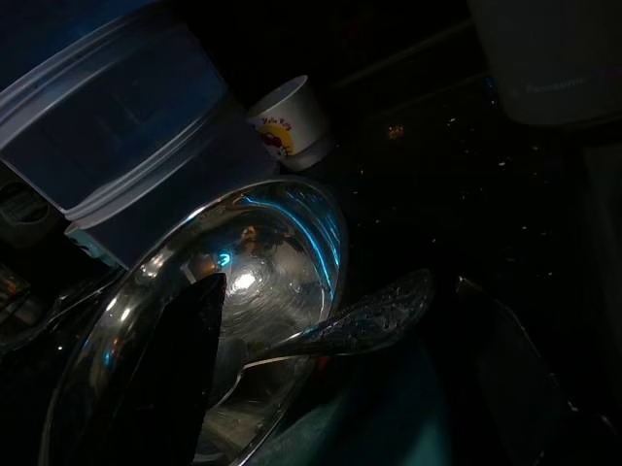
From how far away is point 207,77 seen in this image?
17.27 inches

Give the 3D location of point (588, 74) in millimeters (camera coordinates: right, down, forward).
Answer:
(176, -92, 244)

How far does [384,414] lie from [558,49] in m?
0.241

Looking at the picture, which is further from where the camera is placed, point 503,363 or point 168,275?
point 168,275

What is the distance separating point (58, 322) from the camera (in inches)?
20.81

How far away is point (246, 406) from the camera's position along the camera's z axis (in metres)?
0.161

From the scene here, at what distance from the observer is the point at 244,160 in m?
0.467

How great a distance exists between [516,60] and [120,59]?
328mm

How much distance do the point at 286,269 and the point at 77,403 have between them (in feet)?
0.416

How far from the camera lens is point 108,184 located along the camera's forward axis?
0.399m

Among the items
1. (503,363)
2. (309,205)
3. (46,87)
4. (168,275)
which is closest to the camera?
(503,363)

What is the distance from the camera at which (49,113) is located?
1.158 feet

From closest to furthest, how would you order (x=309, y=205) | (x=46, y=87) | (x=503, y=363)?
(x=503, y=363)
(x=309, y=205)
(x=46, y=87)

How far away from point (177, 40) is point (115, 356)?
32.6 centimetres

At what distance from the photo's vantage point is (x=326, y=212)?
0.172 m

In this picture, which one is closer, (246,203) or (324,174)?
(246,203)

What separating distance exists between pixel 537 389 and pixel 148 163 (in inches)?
15.00

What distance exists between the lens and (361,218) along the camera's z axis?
1.039 feet

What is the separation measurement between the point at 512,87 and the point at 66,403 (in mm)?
343

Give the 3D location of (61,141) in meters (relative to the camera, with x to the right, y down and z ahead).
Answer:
(-0.242, -0.076, 0.374)

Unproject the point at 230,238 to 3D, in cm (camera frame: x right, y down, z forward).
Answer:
(-4.9, 1.1, 23.9)

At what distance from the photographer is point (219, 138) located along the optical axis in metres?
0.410

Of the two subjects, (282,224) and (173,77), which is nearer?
(282,224)
